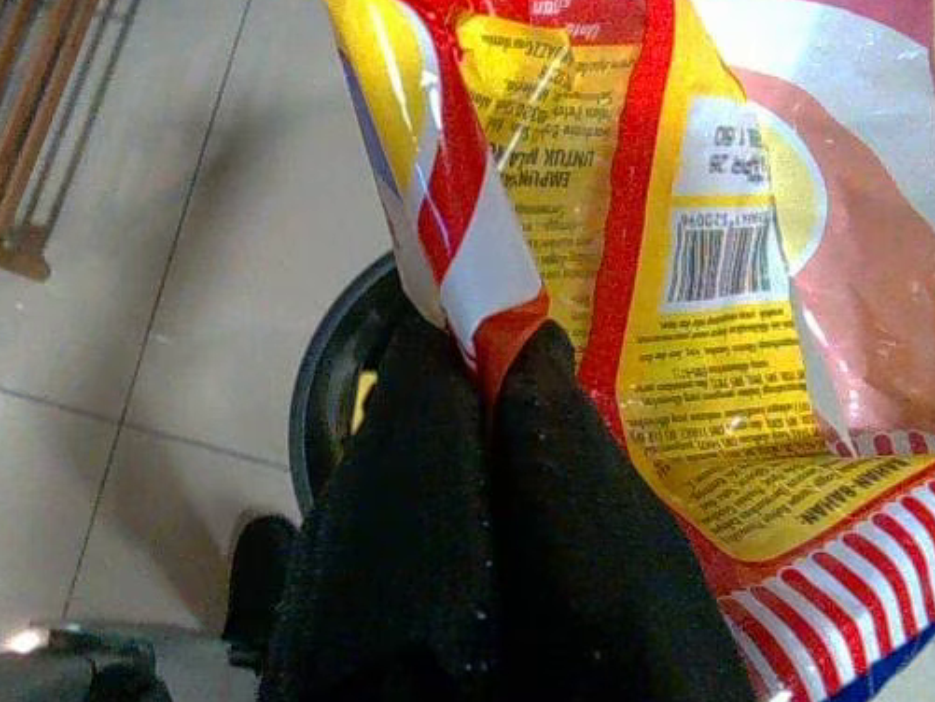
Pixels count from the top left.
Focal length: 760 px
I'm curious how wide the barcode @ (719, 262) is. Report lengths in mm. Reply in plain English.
Measured across, the barcode @ (719, 262) comes to 12 mm.

